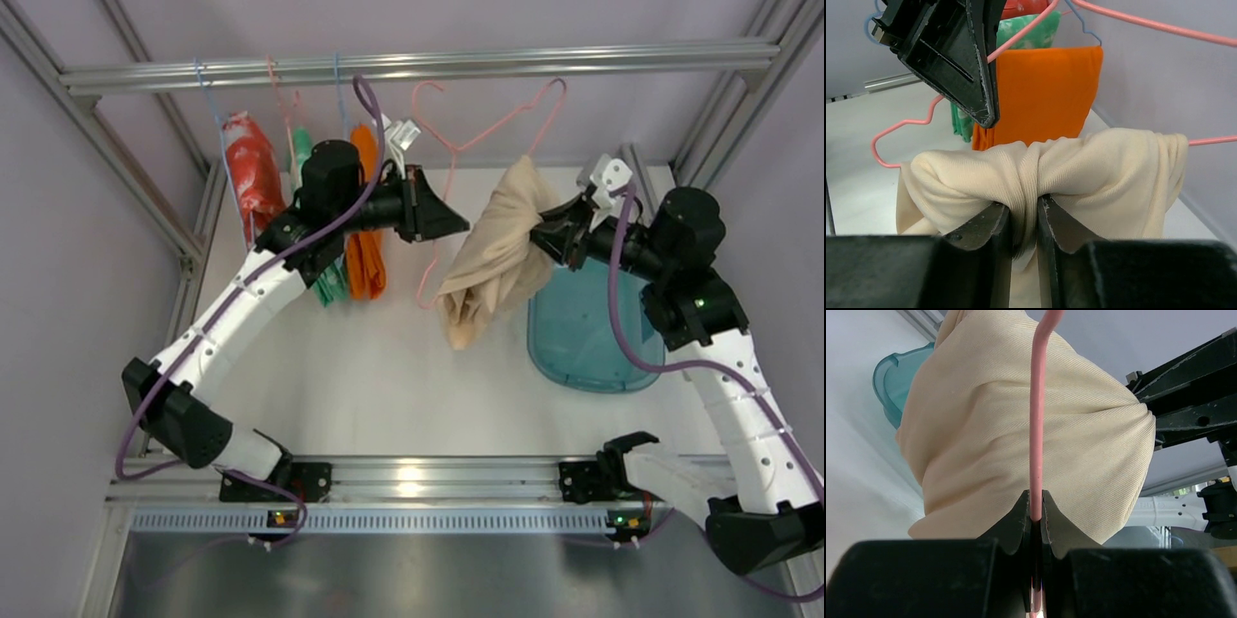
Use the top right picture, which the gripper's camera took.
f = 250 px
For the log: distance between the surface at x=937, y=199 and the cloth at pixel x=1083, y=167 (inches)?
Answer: roughly 3.0 in
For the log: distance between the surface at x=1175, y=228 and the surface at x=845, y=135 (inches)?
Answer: roughly 32.1 in
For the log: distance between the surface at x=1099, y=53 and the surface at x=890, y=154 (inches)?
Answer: roughly 20.3 in
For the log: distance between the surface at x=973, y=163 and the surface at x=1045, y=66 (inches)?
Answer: roughly 13.1 in
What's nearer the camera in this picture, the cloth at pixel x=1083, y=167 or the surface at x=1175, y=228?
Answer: the cloth at pixel x=1083, y=167
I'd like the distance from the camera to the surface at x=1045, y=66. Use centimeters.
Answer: roughly 41.7 cm
